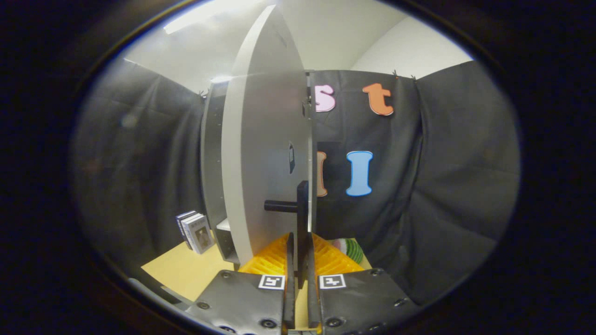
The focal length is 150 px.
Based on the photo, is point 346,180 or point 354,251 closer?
point 354,251

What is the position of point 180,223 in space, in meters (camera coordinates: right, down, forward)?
(-0.641, 0.300, 0.572)

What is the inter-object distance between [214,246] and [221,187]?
0.535 meters

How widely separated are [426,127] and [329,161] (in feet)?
2.107

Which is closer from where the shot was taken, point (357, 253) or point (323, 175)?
point (357, 253)

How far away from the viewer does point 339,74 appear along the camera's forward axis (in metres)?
0.742

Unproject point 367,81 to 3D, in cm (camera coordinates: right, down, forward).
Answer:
(39.9, -64.9, 70.5)

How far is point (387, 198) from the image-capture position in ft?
2.587

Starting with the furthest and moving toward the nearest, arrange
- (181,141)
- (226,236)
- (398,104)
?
(181,141), (398,104), (226,236)

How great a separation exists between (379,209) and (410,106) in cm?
74.6

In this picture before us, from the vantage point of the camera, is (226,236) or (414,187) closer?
(226,236)

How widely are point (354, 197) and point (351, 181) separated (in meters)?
0.115

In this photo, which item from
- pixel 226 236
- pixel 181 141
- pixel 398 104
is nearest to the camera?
pixel 226 236

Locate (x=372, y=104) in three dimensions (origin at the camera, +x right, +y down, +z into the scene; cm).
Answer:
(40.2, -45.4, 72.3)

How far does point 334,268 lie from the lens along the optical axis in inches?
3.18

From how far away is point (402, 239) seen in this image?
80.9 centimetres

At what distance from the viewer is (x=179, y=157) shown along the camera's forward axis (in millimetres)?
826

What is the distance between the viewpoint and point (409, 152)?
2.279 feet

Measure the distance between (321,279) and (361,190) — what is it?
0.838 metres

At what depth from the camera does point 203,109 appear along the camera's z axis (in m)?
1.009

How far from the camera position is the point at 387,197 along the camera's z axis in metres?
0.787

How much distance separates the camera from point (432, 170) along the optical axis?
600 mm

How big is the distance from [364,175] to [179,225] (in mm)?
1100
